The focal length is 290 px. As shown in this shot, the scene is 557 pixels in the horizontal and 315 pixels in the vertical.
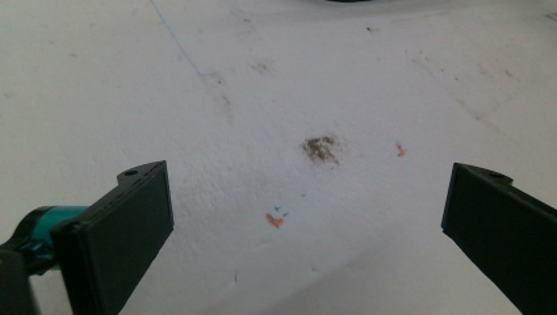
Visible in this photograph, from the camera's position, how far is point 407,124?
0.202 m

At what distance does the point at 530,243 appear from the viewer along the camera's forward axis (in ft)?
0.219

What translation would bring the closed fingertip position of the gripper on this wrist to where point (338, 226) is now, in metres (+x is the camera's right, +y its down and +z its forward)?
(0.021, 0.028, 0.033)

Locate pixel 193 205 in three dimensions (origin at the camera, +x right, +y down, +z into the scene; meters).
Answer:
(-0.040, 0.023, 0.136)

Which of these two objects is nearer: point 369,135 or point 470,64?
point 369,135

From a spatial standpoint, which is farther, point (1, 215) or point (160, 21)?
point (160, 21)

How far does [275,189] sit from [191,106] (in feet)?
0.230

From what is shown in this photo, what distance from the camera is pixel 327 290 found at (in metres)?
0.128

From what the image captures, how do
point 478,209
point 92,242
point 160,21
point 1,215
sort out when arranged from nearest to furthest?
point 92,242 < point 478,209 < point 1,215 < point 160,21

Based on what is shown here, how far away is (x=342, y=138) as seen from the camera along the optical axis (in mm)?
181

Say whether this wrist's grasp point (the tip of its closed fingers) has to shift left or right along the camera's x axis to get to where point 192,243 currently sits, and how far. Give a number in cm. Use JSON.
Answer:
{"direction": "left", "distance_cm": 4.8}

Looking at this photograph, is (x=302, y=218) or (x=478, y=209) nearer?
(x=478, y=209)

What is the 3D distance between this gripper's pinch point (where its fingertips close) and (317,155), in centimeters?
5.7

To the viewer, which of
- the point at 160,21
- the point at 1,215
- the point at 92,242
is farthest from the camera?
the point at 160,21

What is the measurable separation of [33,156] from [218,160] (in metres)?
0.084

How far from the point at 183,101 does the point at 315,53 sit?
0.373ft

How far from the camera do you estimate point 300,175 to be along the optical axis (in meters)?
0.158

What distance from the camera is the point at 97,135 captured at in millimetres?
144

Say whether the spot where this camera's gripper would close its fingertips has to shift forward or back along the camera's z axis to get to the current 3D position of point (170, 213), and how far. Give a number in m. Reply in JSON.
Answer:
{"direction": "back", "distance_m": 0.019}

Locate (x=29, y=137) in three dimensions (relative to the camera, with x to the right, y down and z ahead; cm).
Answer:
(-11.9, -1.0, 13.6)

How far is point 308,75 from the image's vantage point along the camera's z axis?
20.7cm

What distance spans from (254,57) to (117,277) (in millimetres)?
174

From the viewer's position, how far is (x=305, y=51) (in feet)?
0.730

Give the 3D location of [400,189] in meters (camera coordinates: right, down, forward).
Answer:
(0.072, 0.019, 0.168)

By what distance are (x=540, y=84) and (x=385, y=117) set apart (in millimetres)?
204

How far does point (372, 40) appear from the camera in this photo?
255 mm

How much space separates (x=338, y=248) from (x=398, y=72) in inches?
6.51
